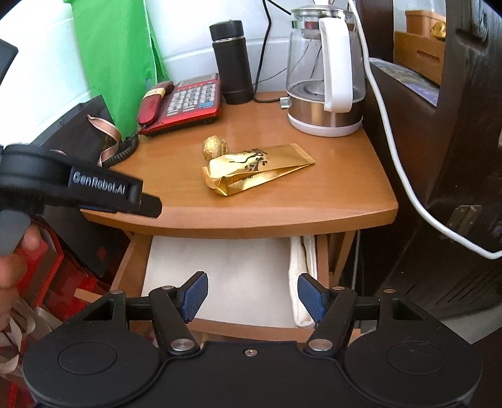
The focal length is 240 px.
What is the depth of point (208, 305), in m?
0.35
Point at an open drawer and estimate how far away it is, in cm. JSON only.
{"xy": [220, 280], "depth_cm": 37.4}
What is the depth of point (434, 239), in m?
0.23
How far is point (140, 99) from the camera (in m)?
0.52
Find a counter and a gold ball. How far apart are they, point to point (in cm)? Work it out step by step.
Counter: pixel (314, 204), depth ≈ 25.5 cm
Gold ball: pixel (215, 147), depth ≈ 30.4 cm
Gap in the image plane ≈ 14.3 cm
Depth gap = 30.4 - 25.5 = 4.9 cm
Distance = sqrt(gap in the image plane^2 + depth gap^2) = sqrt(14.3^2 + 4.9^2) = 15.1 cm
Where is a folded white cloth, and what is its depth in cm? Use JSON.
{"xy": [296, 263], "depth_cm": 30.7}
